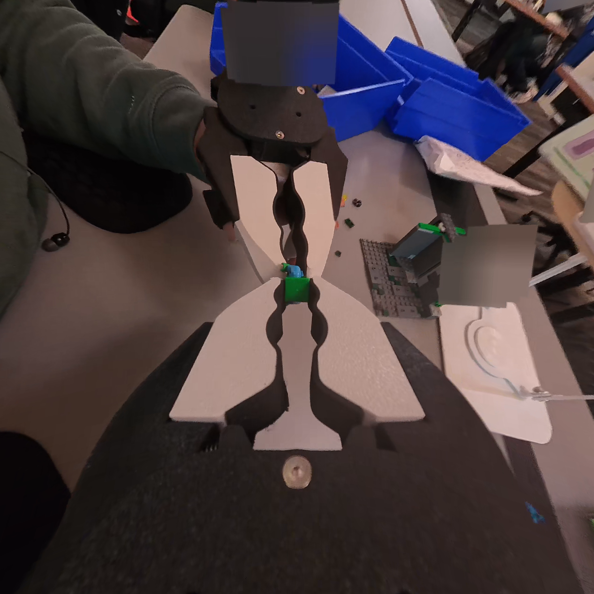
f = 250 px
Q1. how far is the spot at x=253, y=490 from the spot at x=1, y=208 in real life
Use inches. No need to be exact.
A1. It comes to 11 inches.

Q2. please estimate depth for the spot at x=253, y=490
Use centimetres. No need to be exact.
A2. I'd say 5 centimetres.

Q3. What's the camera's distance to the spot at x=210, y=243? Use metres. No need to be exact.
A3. Its depth is about 0.30 metres.

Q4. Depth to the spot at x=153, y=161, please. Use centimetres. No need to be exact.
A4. 27 centimetres or so.

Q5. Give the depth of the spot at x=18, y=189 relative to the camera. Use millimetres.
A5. Estimated at 206 millimetres.

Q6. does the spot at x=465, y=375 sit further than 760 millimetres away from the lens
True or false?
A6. false

